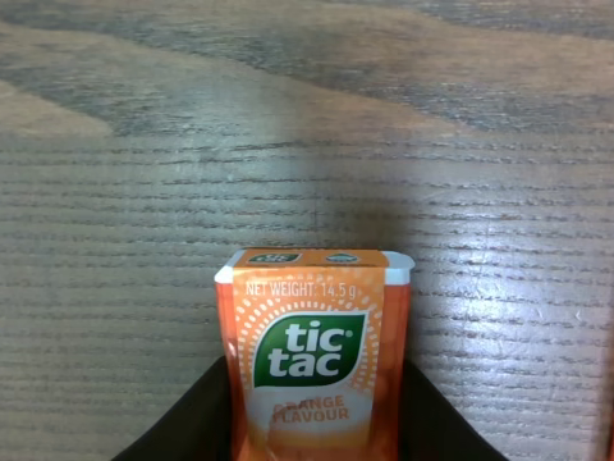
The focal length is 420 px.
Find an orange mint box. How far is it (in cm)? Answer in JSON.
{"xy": [314, 302], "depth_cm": 7.8}
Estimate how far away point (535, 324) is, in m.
0.09
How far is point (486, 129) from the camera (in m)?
0.08
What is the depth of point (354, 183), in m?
0.09
